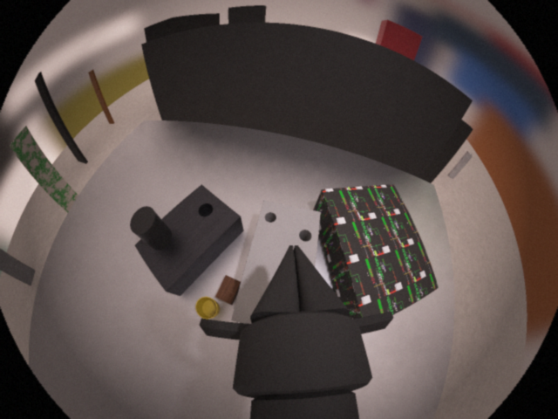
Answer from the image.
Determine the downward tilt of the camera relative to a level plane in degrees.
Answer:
57 degrees
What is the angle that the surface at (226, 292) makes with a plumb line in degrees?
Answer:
90 degrees
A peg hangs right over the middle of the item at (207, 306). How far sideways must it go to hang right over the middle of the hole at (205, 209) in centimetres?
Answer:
16.6 cm
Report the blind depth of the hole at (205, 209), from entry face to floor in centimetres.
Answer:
2.9 cm
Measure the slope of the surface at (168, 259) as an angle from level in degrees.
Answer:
0 degrees
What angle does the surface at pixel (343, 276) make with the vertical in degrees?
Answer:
0 degrees
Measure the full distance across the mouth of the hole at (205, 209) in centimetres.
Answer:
2.8 cm
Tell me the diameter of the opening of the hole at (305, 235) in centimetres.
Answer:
2.0 cm
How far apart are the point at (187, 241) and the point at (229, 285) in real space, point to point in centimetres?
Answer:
10.0 cm
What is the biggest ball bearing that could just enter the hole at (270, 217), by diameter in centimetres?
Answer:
1.9 cm
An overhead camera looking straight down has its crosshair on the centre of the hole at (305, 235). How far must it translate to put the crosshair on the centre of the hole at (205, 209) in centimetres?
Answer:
17.8 cm
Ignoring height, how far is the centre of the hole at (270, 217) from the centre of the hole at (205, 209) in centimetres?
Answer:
11.9 cm
